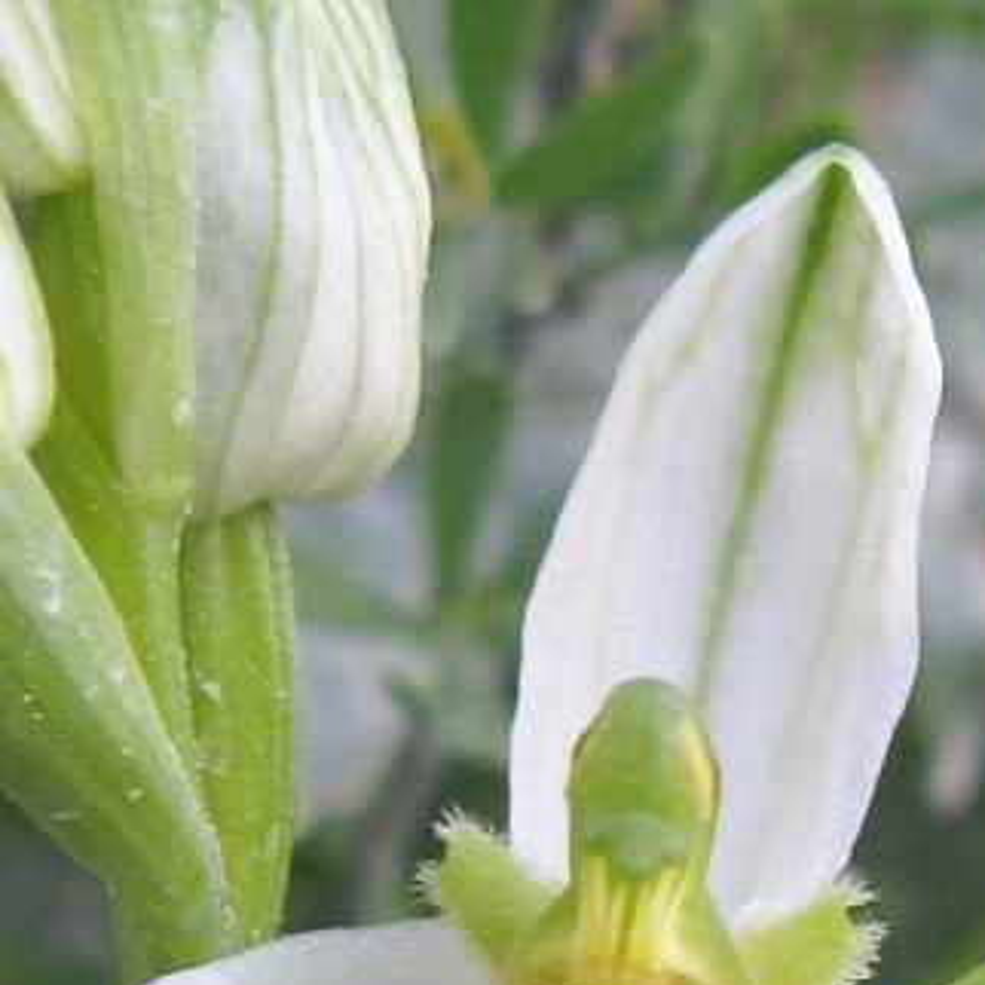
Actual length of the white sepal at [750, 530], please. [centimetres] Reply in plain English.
In the real world, the longest dimension of the white sepal at [750, 530] is about 1.5 centimetres.

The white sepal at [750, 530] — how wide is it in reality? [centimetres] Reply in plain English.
The real width of the white sepal at [750, 530] is roughly 0.7 centimetres.

